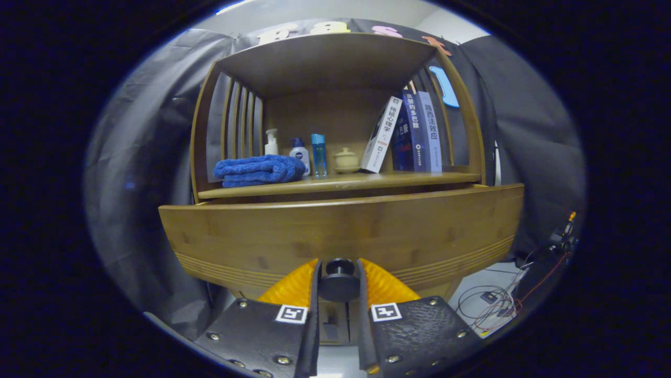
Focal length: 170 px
Seen from the camera, the folded blue towel seen at (258, 170) lies at a depth of 0.296 m.
In terms of distance to the camera, between the small lidded cup seen at (346, 160) and the countertop seen at (346, 180) the larger belongs to the small lidded cup.
In this image, the depth of the white pump bottle seen at (271, 143) is roughly 0.504 m.
Taking depth into account, the blue bottle seen at (318, 154) and the countertop seen at (346, 180) are 0.284 m apart.
Along the camera's viewing axis, the blue bottle seen at (318, 154) is 0.497 m out.
Seen from the camera, point (338, 108) lies at a depth of 0.548 m.
Along the camera's viewing axis, point (452, 171) is 0.329 m out.
The folded blue towel seen at (258, 170) lies at a distance from the white pump bottle seen at (271, 143) of about 0.262 m.
